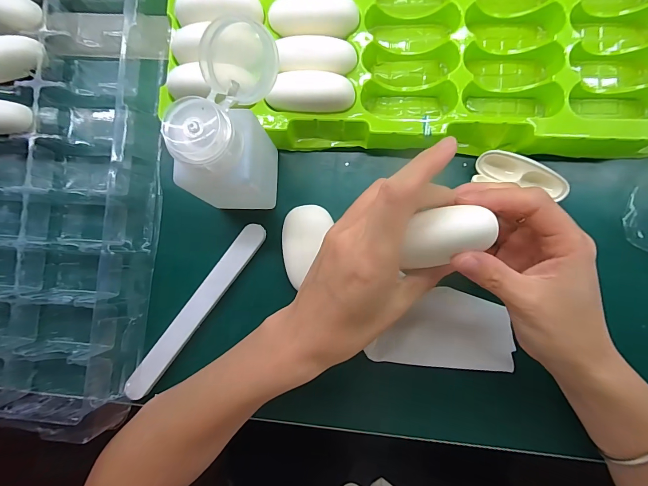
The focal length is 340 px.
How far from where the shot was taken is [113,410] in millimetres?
263

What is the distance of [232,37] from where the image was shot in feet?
0.616

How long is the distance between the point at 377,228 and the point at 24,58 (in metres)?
0.327

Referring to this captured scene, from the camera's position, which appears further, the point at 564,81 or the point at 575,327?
the point at 564,81

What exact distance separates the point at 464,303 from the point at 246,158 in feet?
0.620

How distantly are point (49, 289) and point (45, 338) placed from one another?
0.142 feet

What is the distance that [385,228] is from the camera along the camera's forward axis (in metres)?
0.162

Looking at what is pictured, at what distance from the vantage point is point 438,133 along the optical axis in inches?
9.86

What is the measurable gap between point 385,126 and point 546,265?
0.143 meters

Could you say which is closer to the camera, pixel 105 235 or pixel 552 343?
pixel 552 343

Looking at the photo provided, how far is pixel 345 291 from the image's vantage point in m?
0.176

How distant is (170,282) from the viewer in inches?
11.22

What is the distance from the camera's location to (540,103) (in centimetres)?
27.0

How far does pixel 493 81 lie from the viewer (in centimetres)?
27.8

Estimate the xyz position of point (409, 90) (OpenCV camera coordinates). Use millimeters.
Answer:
(68, -121, 270)

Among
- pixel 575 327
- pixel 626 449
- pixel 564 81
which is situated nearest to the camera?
pixel 575 327

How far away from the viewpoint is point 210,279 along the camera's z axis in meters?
0.279

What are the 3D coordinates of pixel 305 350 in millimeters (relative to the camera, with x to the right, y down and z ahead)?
(-10, 61, 193)

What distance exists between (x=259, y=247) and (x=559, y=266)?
0.678 feet

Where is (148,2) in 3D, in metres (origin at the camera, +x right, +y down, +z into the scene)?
(-0.157, -0.215, 0.304)

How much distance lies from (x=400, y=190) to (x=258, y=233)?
153mm

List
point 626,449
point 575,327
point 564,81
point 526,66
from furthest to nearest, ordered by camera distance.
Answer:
point 526,66 > point 564,81 > point 626,449 > point 575,327

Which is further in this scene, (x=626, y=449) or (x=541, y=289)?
(x=626, y=449)
